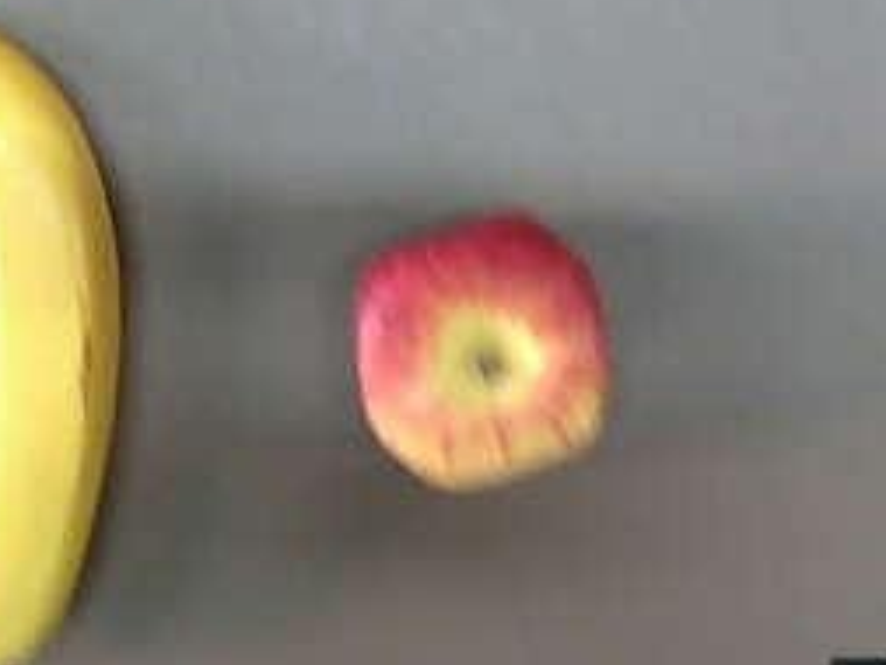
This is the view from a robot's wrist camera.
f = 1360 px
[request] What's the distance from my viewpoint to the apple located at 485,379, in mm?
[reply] 337
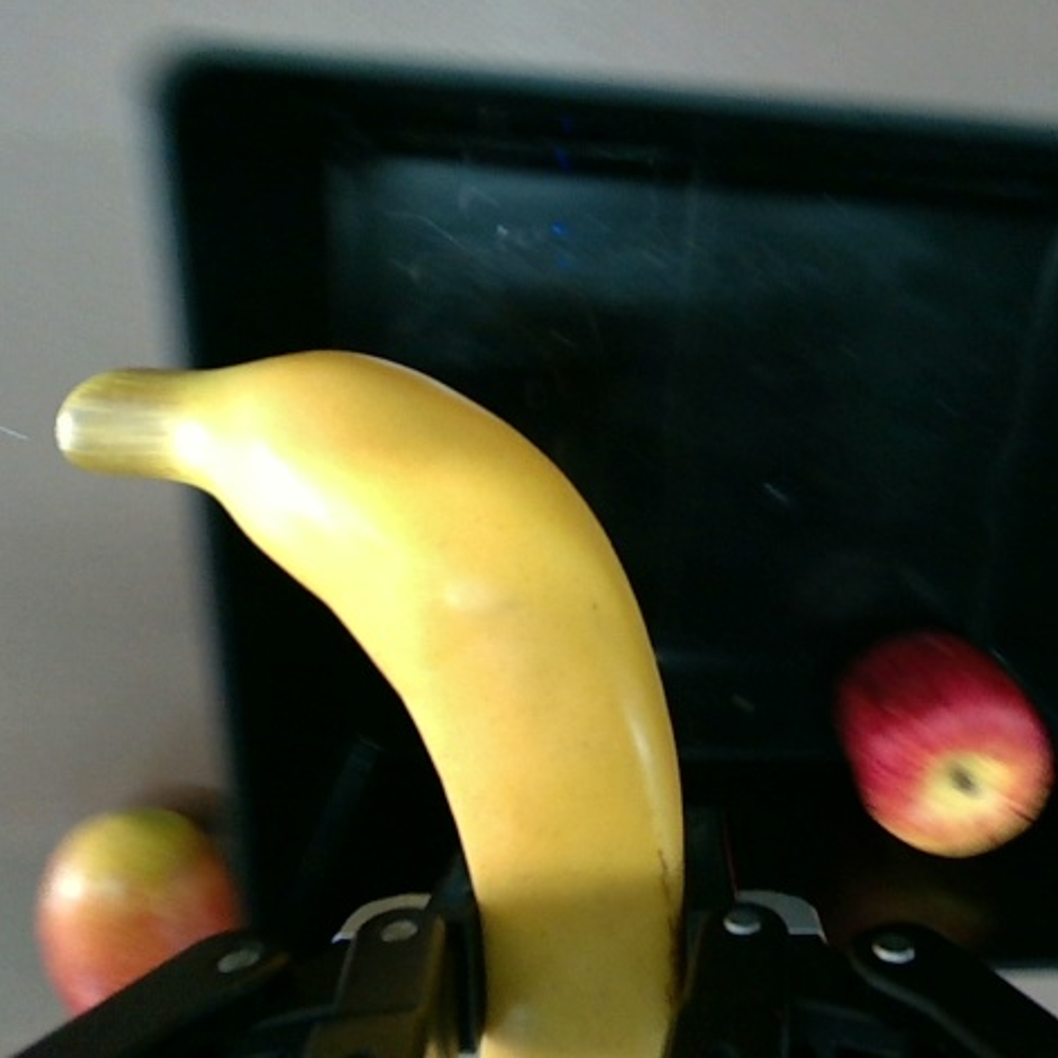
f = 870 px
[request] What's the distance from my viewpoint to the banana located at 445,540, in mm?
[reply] 120
